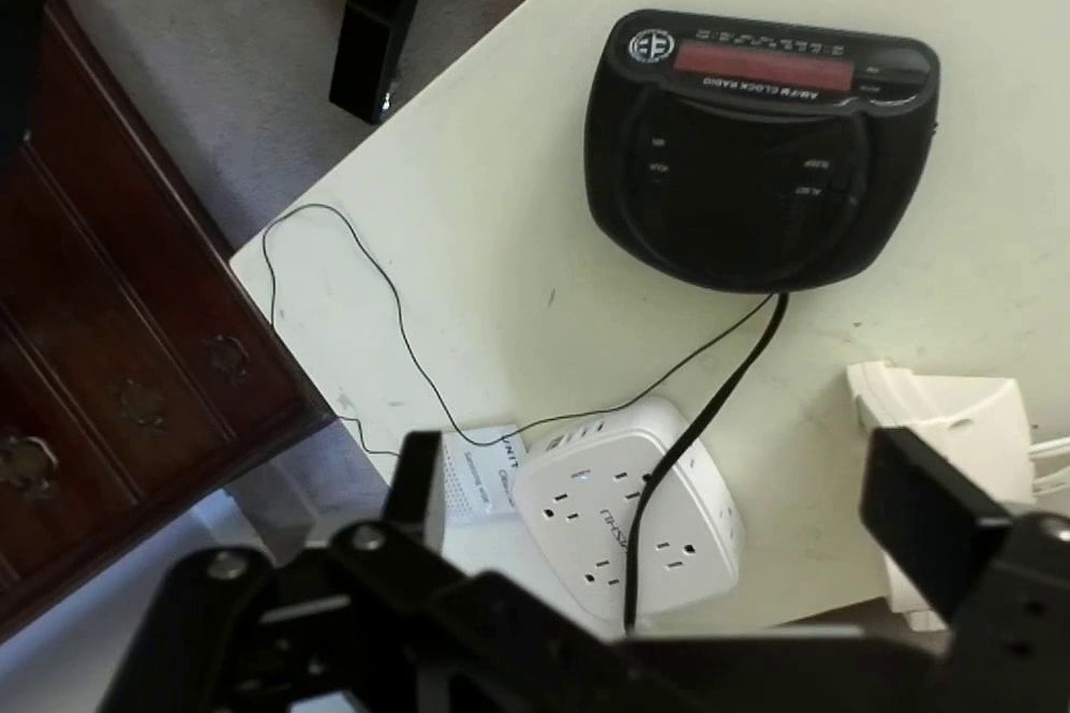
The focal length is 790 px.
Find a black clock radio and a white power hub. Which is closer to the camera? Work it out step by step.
Black clock radio: at (753, 172), depth: about 31.2 cm
White power hub: at (588, 517), depth: about 41.9 cm
Comparison: 31.2 < 41.9
Closer to the camera: black clock radio
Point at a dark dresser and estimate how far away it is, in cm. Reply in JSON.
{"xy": [88, 397], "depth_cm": 116.7}
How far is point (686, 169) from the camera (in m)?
0.321
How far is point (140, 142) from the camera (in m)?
1.269
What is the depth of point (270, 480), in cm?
159.3
